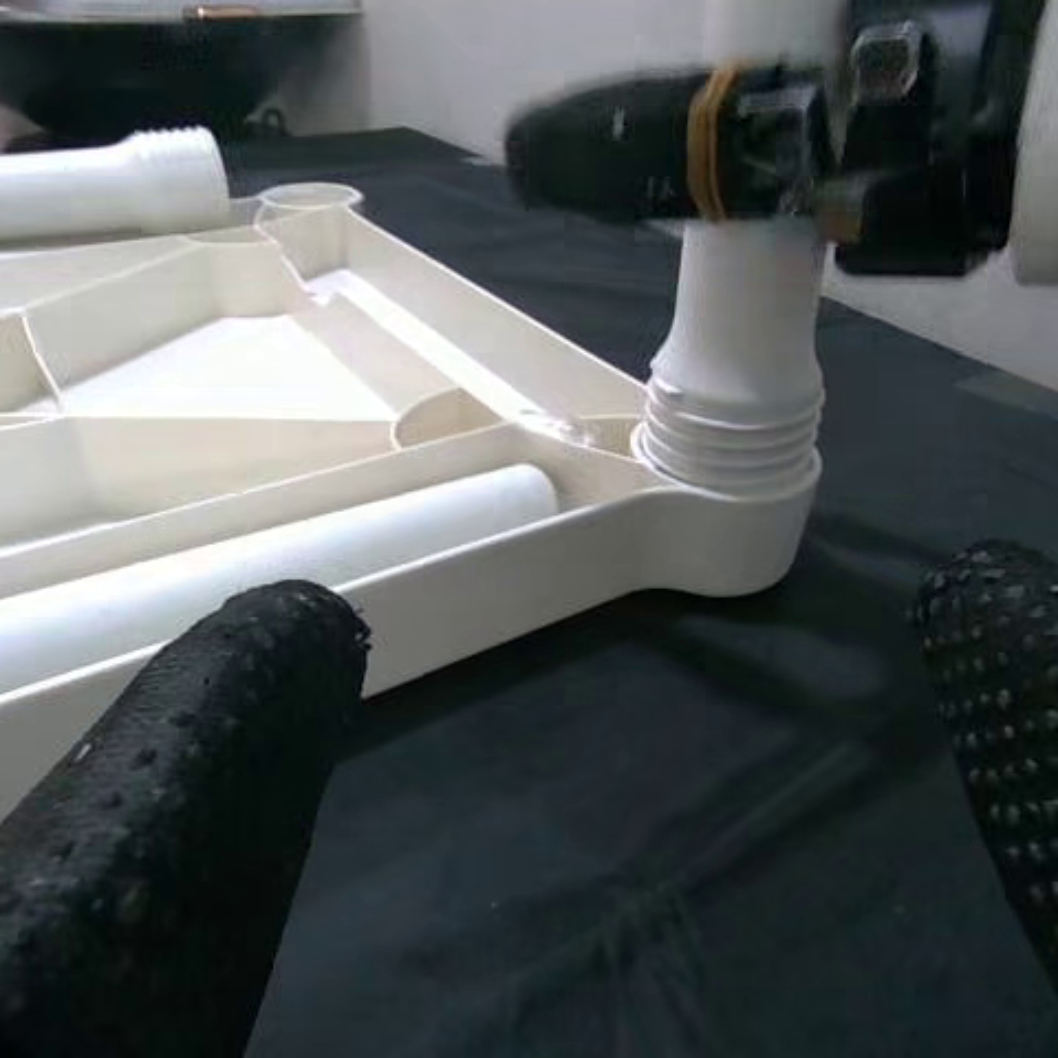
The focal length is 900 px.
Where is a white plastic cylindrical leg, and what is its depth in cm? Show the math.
Location: (159, 181)
Edges: (38, 153), (45, 236)
Apparent size = √((45 - 38)² + (236 - 153)²) = 83 px
Real size ≈ 3.9 cm
Distance = focal length × real size / apparent size = 900 × 3.9 / 83 = 42.3 cm
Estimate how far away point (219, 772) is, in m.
0.065
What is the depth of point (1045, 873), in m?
0.074
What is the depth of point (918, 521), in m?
0.324
